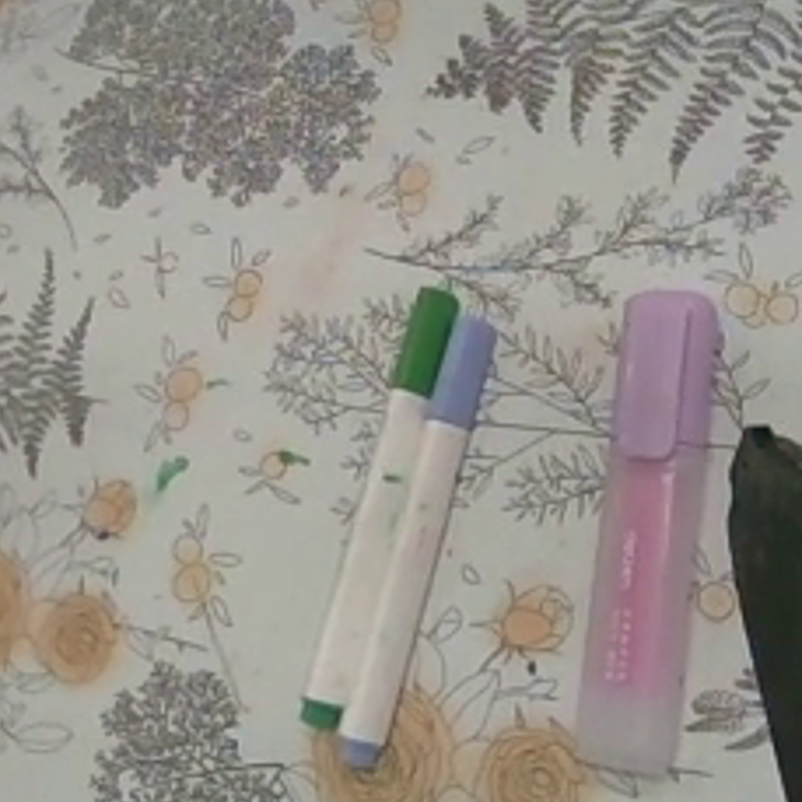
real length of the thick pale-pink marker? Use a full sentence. The longest measurement of the thick pale-pink marker is around 4.6 inches.
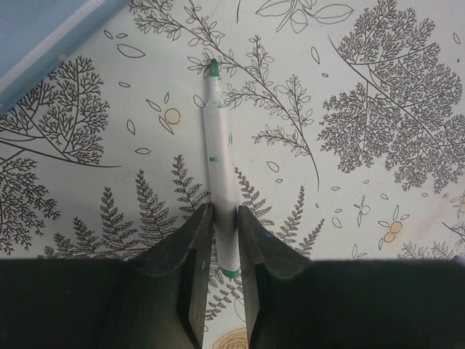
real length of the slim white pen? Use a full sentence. The longest measurement of the slim white pen is around 4.5 inches.
